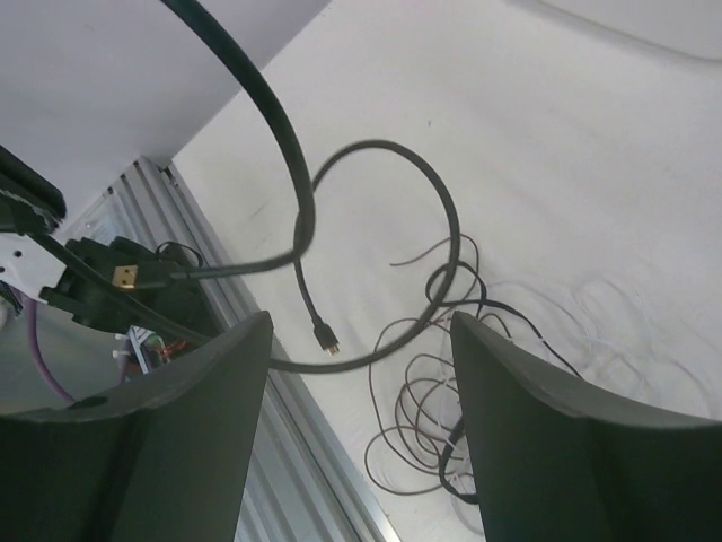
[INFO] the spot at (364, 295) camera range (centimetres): 43.0
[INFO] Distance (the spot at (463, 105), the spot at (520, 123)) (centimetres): 6.8
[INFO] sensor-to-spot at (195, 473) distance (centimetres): 8.5
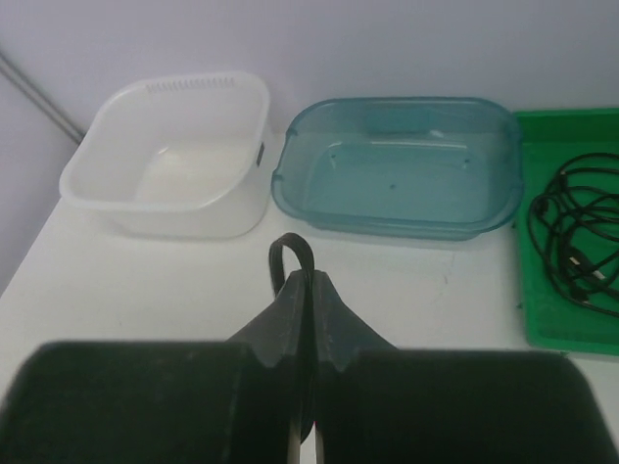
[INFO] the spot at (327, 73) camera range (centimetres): 63.8
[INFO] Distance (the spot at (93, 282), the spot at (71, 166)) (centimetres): 20.9
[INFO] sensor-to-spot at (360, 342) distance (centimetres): 8.0
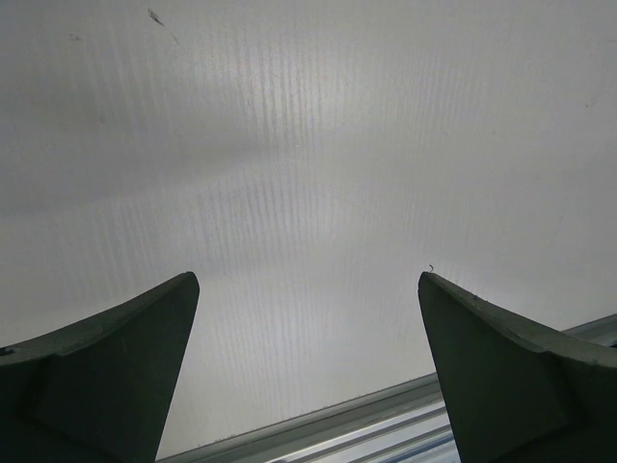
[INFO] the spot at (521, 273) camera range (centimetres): 32.8
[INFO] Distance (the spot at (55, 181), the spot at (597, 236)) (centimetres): 42.3
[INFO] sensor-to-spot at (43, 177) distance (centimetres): 17.2
